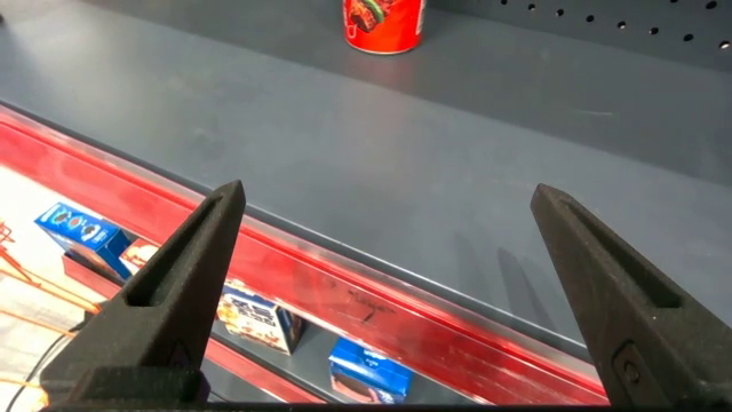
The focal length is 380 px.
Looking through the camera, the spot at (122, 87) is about 25 cm away.
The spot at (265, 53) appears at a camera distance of 29 cm.
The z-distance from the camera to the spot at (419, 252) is 18 cm.
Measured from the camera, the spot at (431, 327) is 17 cm away.
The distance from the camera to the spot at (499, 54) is 31 cm.
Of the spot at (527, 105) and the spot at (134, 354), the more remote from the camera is the spot at (527, 105).
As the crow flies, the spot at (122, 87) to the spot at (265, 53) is 10 cm.
